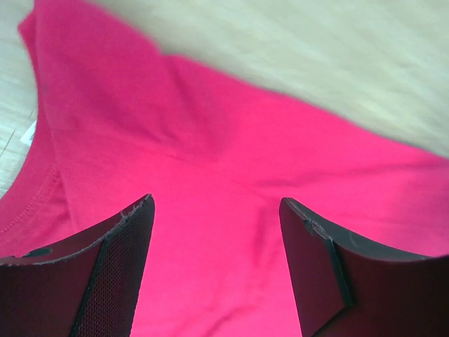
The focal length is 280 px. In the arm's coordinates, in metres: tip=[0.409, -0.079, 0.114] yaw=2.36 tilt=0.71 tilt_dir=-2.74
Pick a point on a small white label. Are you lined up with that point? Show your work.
Small white label: at (27, 138)
Where the gripper would land if it went straight down: (185, 166)
Offset right in the image ≈ -0.117 m
Offset up in the image ≈ 0.029 m
Image right, in the arm's axes = (cos(yaw), sin(yaw)) = (cos(2.36), sin(2.36)) = (-0.710, 0.704)
Image up, in the arm's axes = (-sin(yaw), cos(yaw)) = (-0.704, -0.710)
Move = offset right × image right + offset up × image up = -0.117 × (-0.710, 0.704) + 0.029 × (-0.704, -0.710) = (0.063, -0.103) m
New position = tip + move = (0.409, -0.079) + (0.063, -0.103) = (0.472, -0.182) m
Distance to move = √(0.063² + (-0.103)²) = 0.121 m
Lined up (within 0.02 m)? 0.121 ≥ 0.02, so no
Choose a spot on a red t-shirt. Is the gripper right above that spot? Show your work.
Red t-shirt: at (136, 121)
Where the gripper would land if it went straight down: (185, 166)
Offset right in the image ≈ -0.039 m
Offset up in the image ≈ 0.040 m
Image right, in the arm's axes = (cos(yaw), sin(yaw)) = (cos(2.36), sin(2.36)) = (-0.710, 0.704)
Image up, in the arm's axes = (-sin(yaw), cos(yaw)) = (-0.704, -0.710)
Move = offset right × image right + offset up × image up = -0.039 × (-0.710, 0.704) + 0.040 × (-0.704, -0.710) = (0.000, -0.056) m
New position = tip + move = (0.409, -0.079) + (0.000, -0.056) = (0.409, -0.135) m
Distance to move = √(0.000² + (-0.056)²) = 0.056 m
Lined up (within 0.02 m)? 0.056 ≥ 0.02, so no
